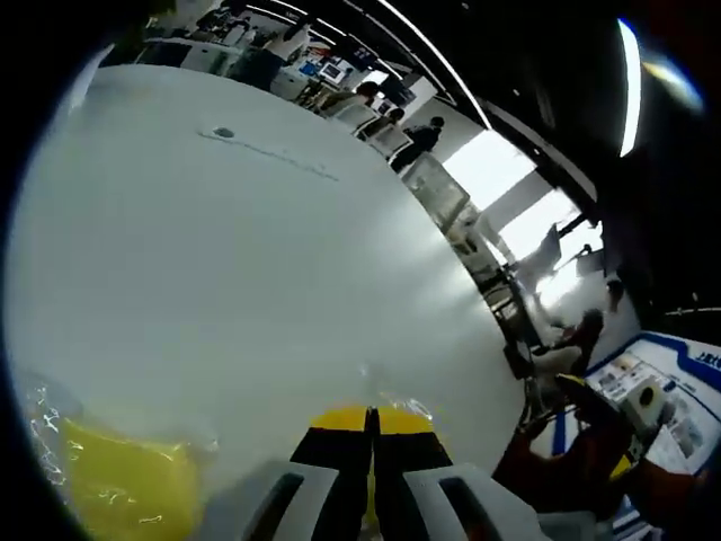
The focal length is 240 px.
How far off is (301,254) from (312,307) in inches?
2.53

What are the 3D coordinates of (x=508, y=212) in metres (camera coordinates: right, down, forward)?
(2.598, -1.547, 3.845)

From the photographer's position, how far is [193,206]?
0.17 metres

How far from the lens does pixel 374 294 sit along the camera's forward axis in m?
0.29

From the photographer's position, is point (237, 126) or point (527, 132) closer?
point (237, 126)

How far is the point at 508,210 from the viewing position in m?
3.84

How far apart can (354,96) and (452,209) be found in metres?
1.73

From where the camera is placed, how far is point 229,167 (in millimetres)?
230

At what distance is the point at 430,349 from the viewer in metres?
0.30

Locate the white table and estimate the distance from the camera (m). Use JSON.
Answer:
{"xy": [248, 282], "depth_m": 0.177}

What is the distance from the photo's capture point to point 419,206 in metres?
0.77

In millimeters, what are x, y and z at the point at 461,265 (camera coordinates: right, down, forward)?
(265, -83, 679)

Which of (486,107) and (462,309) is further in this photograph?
(486,107)

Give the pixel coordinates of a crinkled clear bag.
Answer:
(118, 491)

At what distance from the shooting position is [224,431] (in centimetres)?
10.4

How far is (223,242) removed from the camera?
0.18m

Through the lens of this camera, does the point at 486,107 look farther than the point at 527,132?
Yes

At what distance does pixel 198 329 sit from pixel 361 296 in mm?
176

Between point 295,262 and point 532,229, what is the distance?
15.208 feet
